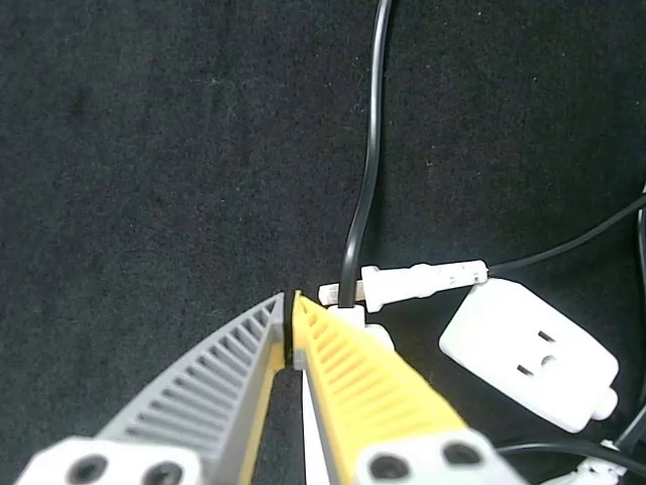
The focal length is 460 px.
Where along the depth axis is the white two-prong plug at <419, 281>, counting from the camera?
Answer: 141 millimetres.
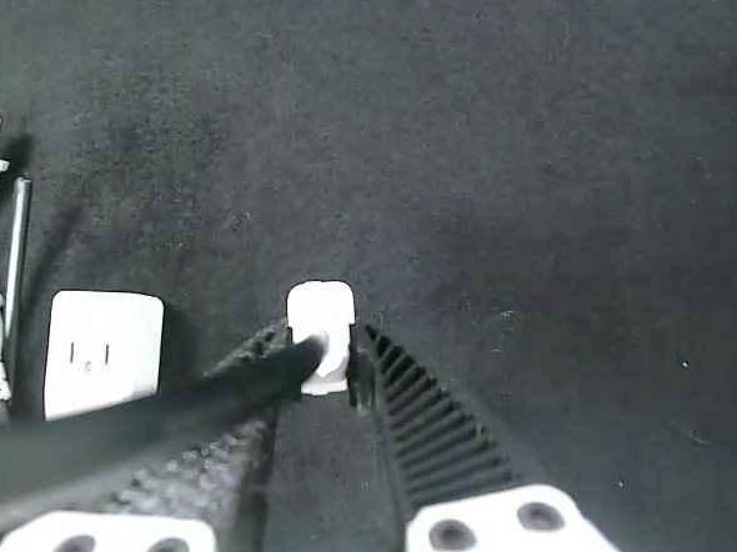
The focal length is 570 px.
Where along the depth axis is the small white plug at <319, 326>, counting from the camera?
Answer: 125 millimetres.
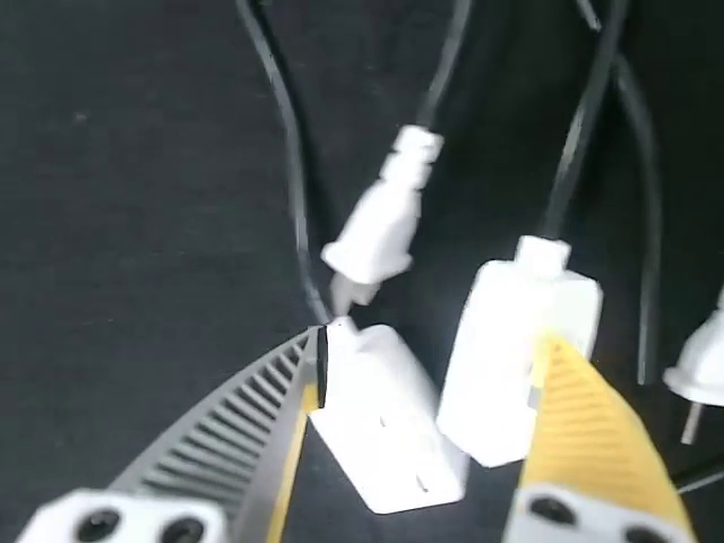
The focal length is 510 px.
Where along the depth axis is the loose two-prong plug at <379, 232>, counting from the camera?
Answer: 128 millimetres.
